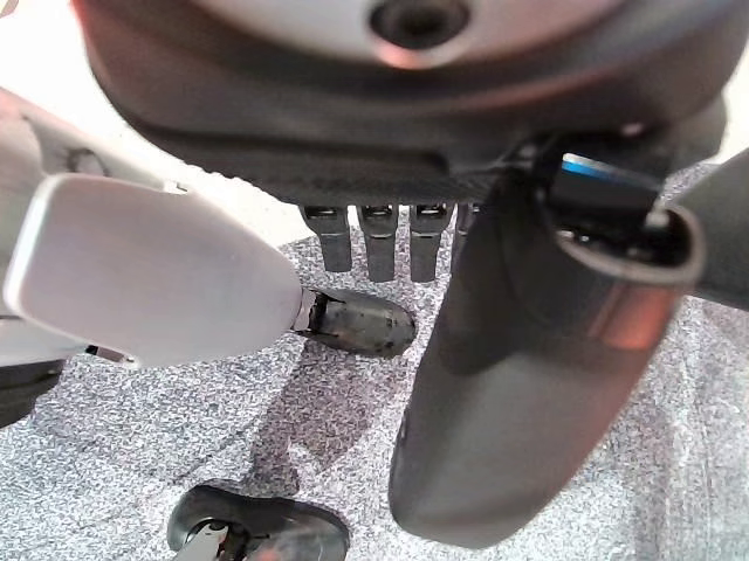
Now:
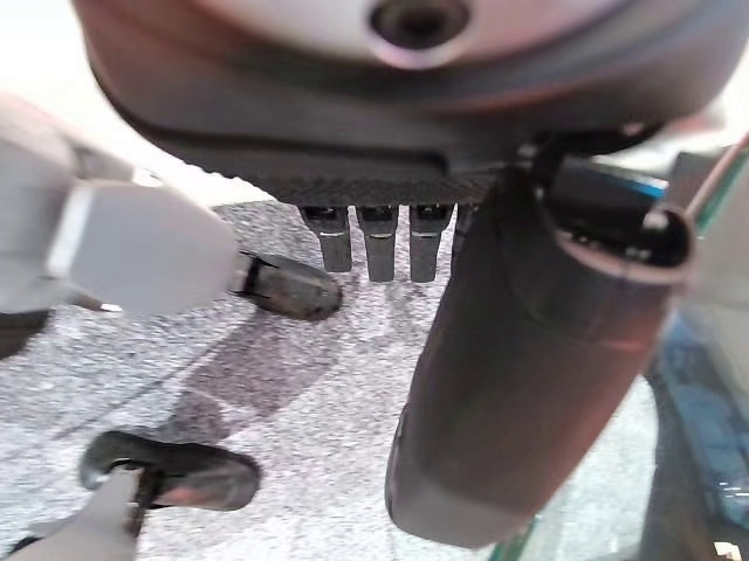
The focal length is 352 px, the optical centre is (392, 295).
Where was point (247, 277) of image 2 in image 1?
[313, 315]
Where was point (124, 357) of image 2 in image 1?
[207, 408]
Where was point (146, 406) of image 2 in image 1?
[231, 458]
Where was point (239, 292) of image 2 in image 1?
[305, 331]
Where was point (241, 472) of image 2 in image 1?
[327, 530]
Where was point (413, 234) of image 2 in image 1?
on the gripper
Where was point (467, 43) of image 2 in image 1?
on the gripper
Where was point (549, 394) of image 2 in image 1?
on the gripper
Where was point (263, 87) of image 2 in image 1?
on the gripper
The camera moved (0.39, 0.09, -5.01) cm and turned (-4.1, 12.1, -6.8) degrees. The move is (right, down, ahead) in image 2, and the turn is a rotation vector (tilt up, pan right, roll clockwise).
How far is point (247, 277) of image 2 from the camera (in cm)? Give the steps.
Match in image 1: (313, 315)
Lens distortion: small
With the camera's turn undone = (313, 315) rotated by (4.1, -12.1, 6.8) degrees = (229, 275)
Disparity in x = 229 - 247 = -18 px
Pixels from centre = 229 - 392 = -163 px
Depth = (focal length * move right - pixels from centre * move ahead) / disparity = (352 * 0.39 - (-163) * (-5.01)) / (-18) = (137.28 - 816.63) / (-18) = -679.35 / (-18) = 37.7 cm
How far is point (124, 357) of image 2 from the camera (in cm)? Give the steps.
Match in image 1: (207, 408)
Lens distortion: small
With the camera's turn undone = (207, 408) rotated by (4.1, -12.1, 6.8) degrees = (91, 366)
Disparity in x = 91 - 124 = -33 px
Pixels from centre = 91 - 392 = -301 px
Depth = (focal length * move right - pixels from centre * move ahead) / disparity = (352 * 0.39 - (-301) * (-5.01)) / (-33) = (137.28 - 1508.01) / (-33) = -1370.73 / (-33) = 41.5 cm
